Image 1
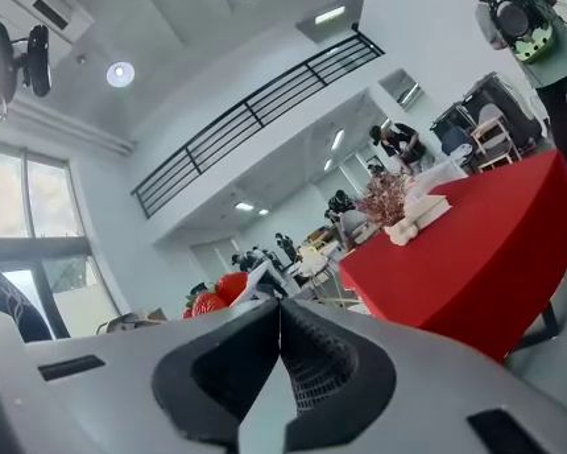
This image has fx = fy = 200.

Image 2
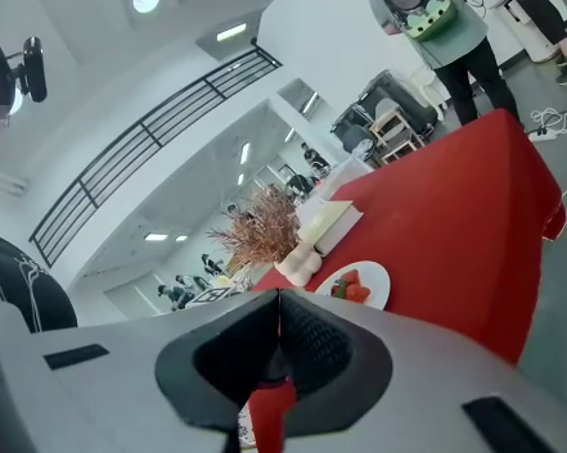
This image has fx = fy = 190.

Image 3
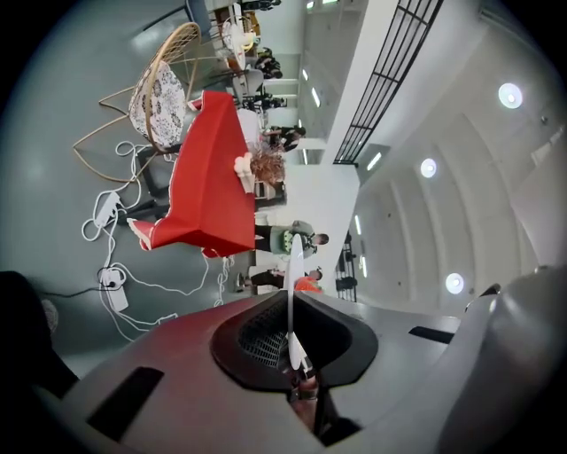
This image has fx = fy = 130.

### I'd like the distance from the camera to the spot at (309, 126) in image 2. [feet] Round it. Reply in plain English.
11 feet from the camera.

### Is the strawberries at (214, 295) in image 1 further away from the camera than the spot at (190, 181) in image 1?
No.

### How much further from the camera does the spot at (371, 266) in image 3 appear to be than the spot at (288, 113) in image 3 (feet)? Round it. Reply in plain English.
Something like 3 feet.

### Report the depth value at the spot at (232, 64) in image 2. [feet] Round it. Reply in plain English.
About 10 feet from the camera.

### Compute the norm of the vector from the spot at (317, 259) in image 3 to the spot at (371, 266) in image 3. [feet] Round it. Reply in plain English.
My estimate is 11 feet.

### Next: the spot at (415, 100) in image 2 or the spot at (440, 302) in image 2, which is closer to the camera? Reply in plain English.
It looks like the spot at (440, 302) in image 2 is nearer.

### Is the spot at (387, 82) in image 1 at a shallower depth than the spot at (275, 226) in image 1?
Yes.

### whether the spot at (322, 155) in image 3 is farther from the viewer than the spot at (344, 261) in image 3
No.

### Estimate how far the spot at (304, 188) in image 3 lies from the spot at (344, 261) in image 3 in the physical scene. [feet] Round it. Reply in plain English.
My estimate is 11 feet.

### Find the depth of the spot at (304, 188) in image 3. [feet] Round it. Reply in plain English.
Estimated at 13 feet.

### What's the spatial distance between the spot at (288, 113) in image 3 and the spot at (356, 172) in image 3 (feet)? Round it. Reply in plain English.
11 feet or so.

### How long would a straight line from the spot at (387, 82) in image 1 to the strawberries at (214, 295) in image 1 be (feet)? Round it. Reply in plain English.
Close to 15 feet.

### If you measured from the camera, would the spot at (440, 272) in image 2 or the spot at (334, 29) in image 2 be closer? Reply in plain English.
Closer: the spot at (440, 272) in image 2

